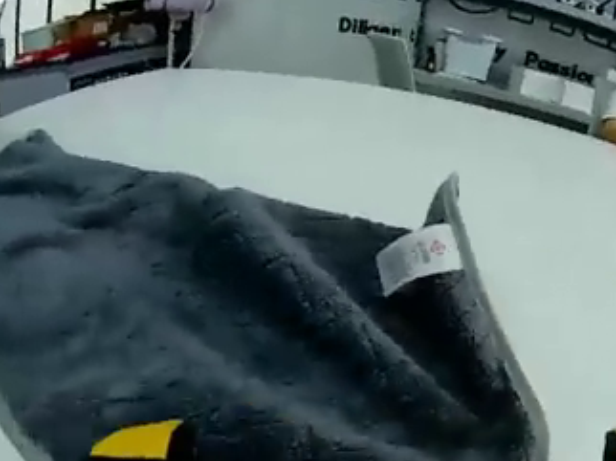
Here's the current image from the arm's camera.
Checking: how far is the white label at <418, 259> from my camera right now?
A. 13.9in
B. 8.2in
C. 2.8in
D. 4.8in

B

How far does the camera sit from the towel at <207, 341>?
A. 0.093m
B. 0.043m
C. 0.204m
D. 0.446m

C

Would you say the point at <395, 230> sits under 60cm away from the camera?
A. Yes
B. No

A

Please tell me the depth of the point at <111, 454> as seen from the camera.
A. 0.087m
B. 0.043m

A

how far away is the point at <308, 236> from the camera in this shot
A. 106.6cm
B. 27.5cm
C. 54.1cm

B

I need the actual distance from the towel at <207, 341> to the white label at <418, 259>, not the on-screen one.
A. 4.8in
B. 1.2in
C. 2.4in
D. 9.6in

A

